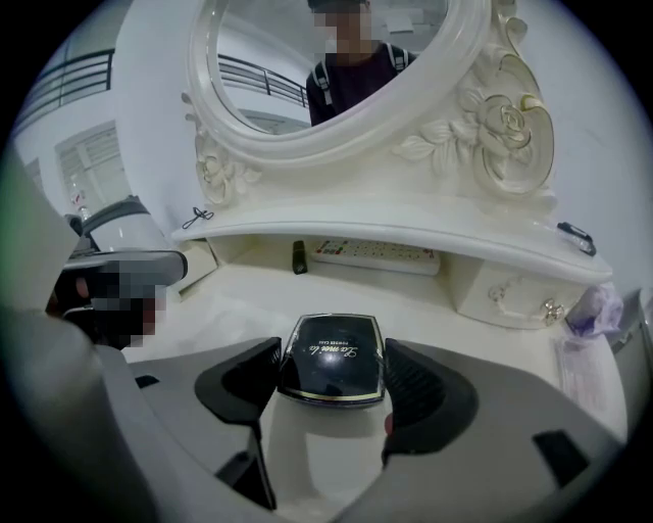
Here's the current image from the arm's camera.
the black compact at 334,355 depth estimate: 0.08 meters
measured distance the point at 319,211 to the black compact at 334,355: 0.13 meters
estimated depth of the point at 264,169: 0.23 meters
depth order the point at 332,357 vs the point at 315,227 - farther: the point at 315,227
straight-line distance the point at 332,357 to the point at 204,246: 0.31 meters
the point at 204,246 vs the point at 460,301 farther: the point at 204,246
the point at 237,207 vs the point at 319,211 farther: the point at 237,207
